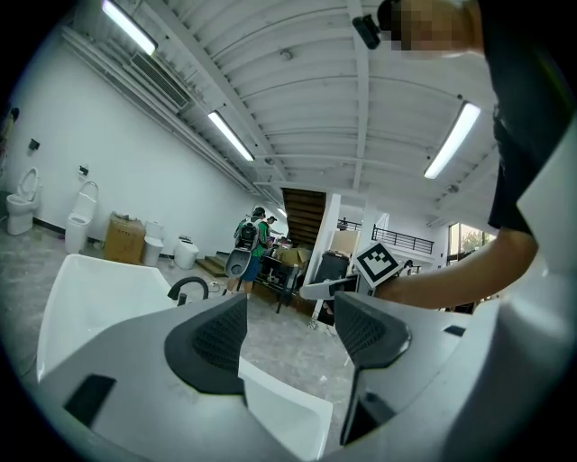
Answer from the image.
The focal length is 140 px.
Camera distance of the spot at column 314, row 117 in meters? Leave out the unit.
1.60
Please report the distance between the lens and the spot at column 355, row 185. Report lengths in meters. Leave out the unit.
2.57
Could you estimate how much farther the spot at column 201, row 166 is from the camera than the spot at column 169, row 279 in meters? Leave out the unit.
1.06
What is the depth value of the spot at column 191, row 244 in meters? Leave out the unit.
2.76
